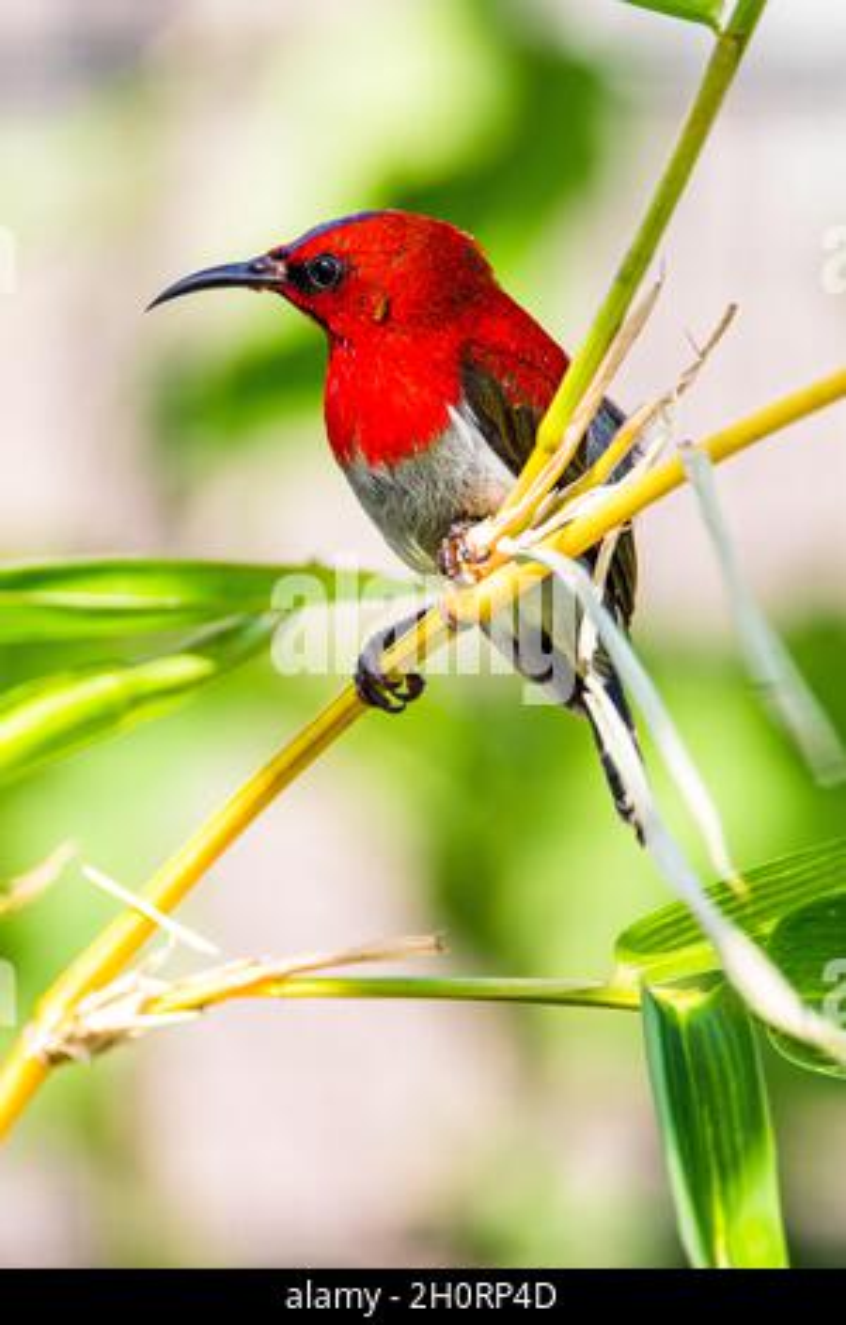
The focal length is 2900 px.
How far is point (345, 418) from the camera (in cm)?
42.0
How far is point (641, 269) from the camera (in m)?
0.280
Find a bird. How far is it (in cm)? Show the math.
Location: (438, 424)
Opposite edges: (336, 221), (635, 830)
Size in pixels = √((635 - 336)² + (830 - 221)²) = 678 px
Physical size ≈ 9.9 cm
Distance from the camera = focal length · physical size / size in pixels = 2900 · 9.9 / 678 = 42.3 cm
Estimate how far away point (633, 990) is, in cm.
31.3
